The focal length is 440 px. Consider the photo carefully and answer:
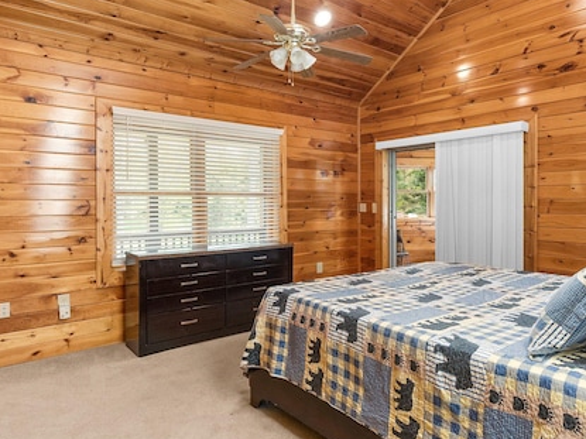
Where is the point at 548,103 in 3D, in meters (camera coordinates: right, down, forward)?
(2.29, -1.04, 3.68)

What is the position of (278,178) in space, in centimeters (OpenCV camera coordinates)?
(-15, -48, 501)

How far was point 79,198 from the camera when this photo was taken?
3817 mm

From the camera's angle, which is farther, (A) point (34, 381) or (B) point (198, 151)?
(B) point (198, 151)

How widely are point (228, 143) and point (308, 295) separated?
257 centimetres

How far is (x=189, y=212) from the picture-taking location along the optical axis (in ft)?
14.4

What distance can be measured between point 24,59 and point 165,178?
1433 mm

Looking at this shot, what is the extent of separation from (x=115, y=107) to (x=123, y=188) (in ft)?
2.34

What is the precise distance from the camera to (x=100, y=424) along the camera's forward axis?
2651mm

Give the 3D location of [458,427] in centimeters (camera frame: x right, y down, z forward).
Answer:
(61, 75, 159)

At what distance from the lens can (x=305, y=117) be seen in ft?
17.0

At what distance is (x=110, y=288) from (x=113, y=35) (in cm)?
218

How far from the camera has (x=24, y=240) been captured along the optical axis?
3.61 m

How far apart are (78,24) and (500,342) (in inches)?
147

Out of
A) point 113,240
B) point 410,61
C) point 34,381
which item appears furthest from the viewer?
point 410,61

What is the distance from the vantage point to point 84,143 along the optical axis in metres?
3.80

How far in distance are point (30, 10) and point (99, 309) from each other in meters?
2.44

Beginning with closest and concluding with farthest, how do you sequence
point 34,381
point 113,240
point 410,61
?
point 34,381, point 113,240, point 410,61

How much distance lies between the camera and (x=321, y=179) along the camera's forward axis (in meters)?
5.36

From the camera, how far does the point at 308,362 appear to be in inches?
90.6

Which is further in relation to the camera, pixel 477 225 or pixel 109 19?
pixel 477 225

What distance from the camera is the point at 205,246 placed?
451 cm

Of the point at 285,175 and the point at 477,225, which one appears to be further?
the point at 285,175
